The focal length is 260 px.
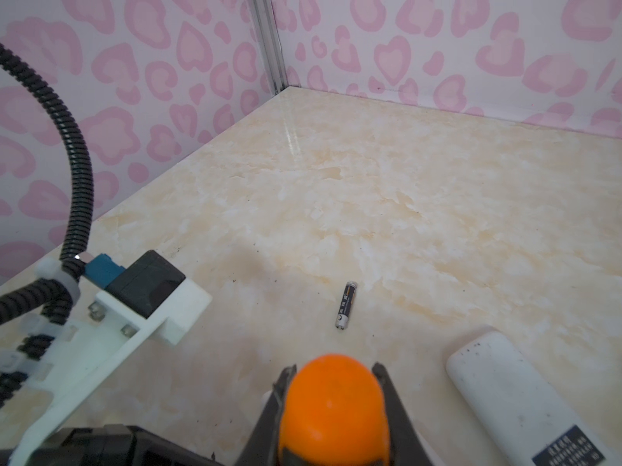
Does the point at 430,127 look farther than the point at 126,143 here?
No

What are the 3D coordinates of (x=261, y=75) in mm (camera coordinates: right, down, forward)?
(-116, -355, 640)

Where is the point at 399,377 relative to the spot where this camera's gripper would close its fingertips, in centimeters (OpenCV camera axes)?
(6.4, 5.6, 10.7)

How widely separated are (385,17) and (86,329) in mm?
554

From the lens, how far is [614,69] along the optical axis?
1.025ft

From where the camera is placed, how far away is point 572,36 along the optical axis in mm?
319

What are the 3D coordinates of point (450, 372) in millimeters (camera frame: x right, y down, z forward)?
(105, 98, 188)

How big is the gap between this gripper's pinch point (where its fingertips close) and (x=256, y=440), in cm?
3.8

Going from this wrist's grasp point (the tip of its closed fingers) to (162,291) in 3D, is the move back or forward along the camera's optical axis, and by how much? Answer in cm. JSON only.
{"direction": "forward", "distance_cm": 5.8}

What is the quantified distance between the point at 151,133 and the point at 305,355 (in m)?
0.483

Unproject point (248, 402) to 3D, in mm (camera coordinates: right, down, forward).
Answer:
(-49, 127, 213)

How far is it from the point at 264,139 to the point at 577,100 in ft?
1.595

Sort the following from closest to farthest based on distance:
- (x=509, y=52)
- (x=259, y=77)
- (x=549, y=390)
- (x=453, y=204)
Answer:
(x=549, y=390) < (x=453, y=204) < (x=509, y=52) < (x=259, y=77)

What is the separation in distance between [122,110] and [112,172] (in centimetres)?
9.8

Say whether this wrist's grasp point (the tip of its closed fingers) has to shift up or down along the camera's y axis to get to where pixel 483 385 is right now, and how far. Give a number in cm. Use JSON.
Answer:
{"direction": "down", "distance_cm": 4.8}

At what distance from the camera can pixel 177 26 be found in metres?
0.478

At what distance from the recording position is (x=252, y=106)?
0.648 meters

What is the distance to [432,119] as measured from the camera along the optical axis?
1.403 feet

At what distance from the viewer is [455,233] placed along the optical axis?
0.904 ft

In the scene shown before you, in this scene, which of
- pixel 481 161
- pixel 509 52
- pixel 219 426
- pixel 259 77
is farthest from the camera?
pixel 259 77

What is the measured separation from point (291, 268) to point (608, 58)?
0.477 meters

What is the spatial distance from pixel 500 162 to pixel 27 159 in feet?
2.149

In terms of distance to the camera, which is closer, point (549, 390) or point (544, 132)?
point (549, 390)

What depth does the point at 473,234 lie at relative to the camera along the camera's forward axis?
270mm

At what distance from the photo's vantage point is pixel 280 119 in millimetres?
514

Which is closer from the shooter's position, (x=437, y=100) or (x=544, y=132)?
(x=544, y=132)

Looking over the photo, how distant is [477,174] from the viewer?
32.7 centimetres
